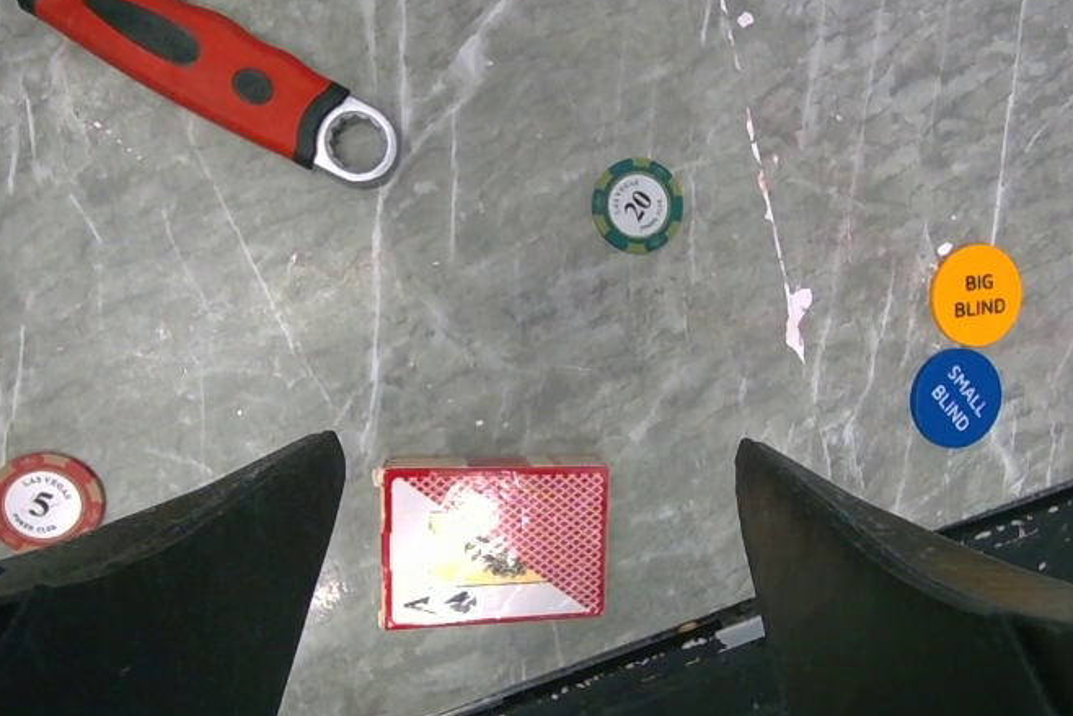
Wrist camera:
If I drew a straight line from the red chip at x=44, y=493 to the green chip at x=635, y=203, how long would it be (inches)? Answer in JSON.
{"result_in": 10.2}

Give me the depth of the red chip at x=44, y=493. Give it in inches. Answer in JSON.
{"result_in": 10.4}

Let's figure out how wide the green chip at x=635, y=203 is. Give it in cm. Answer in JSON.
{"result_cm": 4.0}

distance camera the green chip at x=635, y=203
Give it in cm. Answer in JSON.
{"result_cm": 30.1}

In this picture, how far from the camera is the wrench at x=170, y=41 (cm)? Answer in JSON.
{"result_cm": 24.8}

